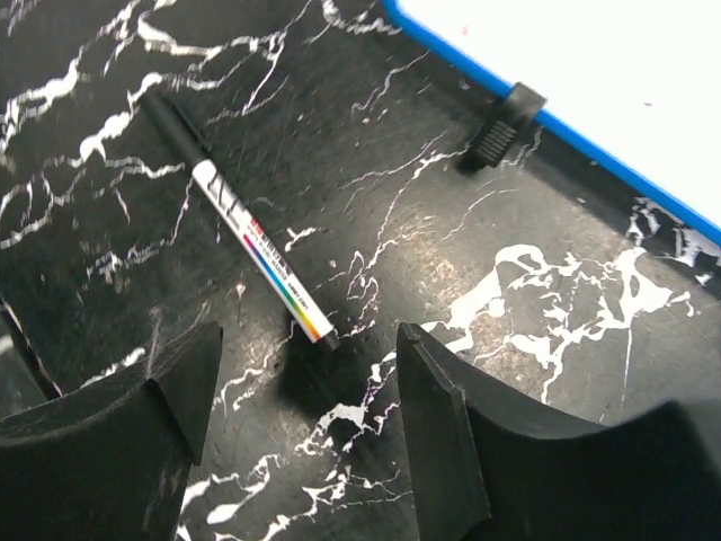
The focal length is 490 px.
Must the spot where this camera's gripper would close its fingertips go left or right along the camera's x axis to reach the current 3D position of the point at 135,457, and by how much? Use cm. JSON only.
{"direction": "left", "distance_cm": 2.1}

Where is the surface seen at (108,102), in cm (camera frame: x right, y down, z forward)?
(-11.8, -7.9, 22.1)

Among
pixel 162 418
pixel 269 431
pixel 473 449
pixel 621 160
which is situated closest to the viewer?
pixel 473 449

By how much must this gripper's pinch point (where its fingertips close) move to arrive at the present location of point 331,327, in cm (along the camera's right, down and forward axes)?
(0.4, 0.6, 6.5)

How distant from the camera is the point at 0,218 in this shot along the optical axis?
21.8 cm

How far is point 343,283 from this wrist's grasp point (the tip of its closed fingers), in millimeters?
70

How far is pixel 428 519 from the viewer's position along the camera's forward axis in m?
0.102

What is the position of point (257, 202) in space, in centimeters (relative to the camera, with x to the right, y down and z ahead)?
(-4.7, -3.1, 21.8)

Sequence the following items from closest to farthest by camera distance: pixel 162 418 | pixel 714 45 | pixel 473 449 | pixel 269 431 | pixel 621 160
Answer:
pixel 473 449, pixel 162 418, pixel 714 45, pixel 621 160, pixel 269 431

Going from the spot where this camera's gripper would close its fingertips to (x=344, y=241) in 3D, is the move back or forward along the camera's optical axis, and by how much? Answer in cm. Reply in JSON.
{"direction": "forward", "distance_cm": 6.9}

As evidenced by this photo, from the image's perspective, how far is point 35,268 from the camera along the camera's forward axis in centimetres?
21.7

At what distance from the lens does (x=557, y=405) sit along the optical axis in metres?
0.213

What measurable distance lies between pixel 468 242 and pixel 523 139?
0.170ft

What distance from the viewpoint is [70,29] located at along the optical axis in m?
0.223

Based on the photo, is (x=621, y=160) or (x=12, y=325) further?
(x=12, y=325)

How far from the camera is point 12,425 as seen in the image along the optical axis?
7.1 centimetres

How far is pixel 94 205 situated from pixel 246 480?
0.470 ft

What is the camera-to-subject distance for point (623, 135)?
0.184 meters

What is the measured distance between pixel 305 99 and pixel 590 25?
11.5 centimetres

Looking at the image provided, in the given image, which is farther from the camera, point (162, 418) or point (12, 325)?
point (12, 325)

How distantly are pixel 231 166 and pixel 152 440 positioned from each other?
0.507 feet

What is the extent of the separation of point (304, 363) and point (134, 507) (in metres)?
0.135

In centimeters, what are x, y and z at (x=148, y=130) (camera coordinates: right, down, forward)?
(-9.8, -6.5, 22.0)

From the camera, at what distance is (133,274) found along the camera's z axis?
21.7 cm

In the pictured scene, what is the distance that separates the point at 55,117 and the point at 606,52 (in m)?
0.232

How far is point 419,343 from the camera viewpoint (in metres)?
0.120
